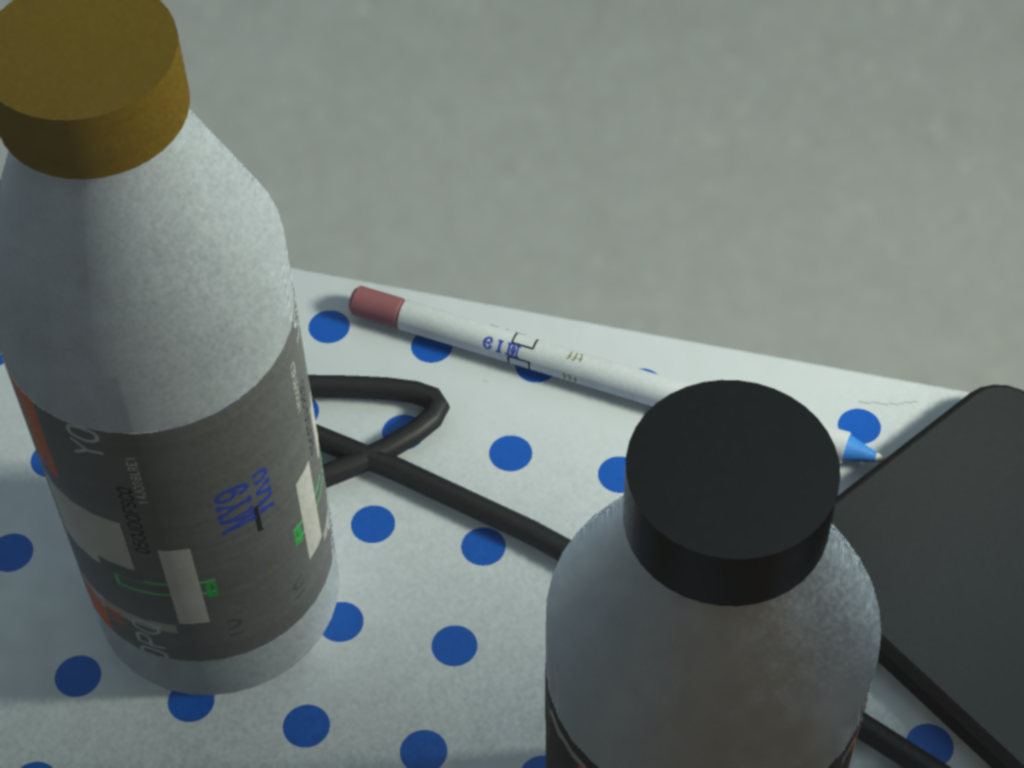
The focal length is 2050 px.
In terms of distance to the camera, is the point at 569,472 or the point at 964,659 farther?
the point at 569,472

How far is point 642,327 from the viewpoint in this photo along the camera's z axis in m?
1.46

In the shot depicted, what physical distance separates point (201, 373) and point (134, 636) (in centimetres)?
9.2

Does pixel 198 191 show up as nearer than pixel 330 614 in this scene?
Yes

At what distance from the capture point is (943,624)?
422 mm

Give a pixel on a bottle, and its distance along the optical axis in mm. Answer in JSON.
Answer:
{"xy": [713, 598], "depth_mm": 288}

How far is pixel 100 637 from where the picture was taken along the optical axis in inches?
17.04

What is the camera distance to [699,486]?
28.6 cm

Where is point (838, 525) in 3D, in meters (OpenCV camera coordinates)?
(0.069, 0.030, 0.437)

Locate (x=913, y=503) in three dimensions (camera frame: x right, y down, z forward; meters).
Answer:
(0.086, 0.026, 0.439)

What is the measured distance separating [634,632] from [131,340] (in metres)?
0.10

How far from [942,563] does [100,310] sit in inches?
7.63

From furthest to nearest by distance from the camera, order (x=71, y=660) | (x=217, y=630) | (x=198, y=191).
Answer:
(x=71, y=660), (x=217, y=630), (x=198, y=191)

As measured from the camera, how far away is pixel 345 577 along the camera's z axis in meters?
0.44

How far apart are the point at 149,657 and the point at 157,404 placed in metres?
0.09

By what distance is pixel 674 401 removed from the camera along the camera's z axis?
11.57 inches

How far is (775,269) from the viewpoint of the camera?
4.891ft

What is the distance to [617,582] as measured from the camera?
30.3 cm
